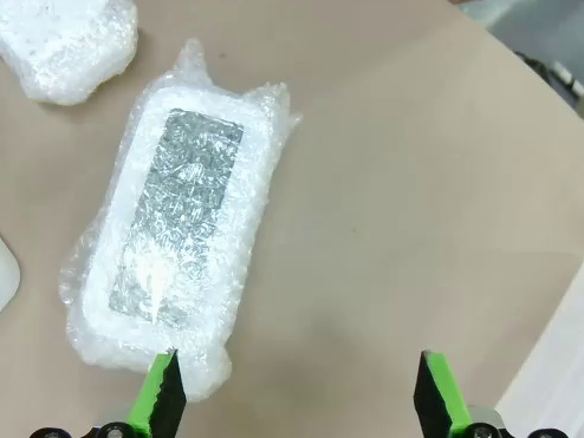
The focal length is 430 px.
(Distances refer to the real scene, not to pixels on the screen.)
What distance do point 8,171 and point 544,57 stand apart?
1.658m

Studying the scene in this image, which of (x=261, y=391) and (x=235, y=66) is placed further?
(x=235, y=66)

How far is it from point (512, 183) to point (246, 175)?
0.671 feet

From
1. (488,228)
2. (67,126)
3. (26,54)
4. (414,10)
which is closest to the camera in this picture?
(26,54)

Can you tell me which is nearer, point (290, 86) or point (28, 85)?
point (28, 85)

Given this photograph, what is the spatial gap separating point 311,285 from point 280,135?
0.092 metres

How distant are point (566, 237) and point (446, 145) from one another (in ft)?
0.412

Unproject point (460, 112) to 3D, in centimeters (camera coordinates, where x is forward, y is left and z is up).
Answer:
(29.7, -12.6, 8.0)

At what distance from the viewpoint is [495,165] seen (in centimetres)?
29.2

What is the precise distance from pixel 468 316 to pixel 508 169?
4.58 inches

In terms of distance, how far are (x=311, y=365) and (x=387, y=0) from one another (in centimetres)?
28.2

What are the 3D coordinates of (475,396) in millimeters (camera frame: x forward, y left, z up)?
(253, -125, -118)

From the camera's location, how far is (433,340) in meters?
0.258

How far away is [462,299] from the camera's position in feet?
0.874

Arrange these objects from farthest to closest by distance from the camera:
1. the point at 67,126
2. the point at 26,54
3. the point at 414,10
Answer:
the point at 414,10 → the point at 67,126 → the point at 26,54

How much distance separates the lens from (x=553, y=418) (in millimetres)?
179

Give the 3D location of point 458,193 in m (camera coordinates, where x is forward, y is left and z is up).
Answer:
(0.282, -0.116, 0.019)

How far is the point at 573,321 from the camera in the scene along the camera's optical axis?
0.239 metres

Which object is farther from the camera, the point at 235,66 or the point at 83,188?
the point at 235,66

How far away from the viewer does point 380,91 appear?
291 millimetres

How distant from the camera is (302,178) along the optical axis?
0.269m

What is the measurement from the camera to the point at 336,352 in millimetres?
248

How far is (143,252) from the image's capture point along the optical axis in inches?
7.70
